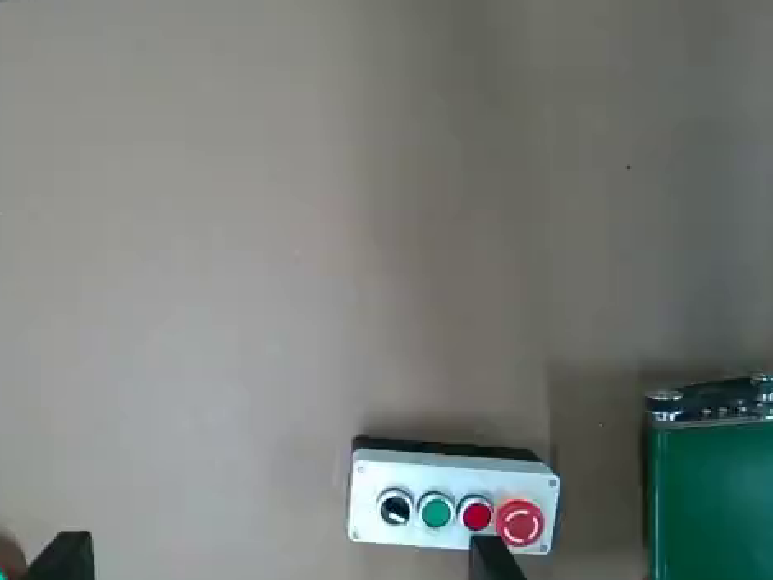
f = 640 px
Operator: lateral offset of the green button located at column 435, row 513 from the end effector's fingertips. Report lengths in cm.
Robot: right by 9.7 centimetres
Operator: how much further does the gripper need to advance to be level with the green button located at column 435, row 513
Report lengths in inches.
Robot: 13.7 inches
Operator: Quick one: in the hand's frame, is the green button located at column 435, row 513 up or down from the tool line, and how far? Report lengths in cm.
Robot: down by 13.6 centimetres
